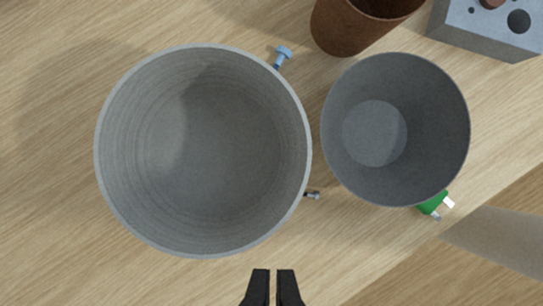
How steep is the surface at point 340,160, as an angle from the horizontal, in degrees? 57°
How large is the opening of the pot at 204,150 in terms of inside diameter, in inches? 7in
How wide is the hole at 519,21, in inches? 1in
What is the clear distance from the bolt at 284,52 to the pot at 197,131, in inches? 1in
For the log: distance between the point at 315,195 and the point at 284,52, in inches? 6in
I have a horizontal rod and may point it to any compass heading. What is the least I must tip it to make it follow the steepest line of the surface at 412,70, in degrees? 61°
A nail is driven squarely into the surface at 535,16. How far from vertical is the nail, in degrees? 0°
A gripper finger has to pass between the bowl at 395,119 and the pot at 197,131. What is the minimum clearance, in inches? 1in
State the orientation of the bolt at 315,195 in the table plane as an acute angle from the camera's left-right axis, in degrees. 5°
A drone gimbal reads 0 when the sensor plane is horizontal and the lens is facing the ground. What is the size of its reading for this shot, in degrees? 4°
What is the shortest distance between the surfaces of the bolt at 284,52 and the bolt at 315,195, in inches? 5in
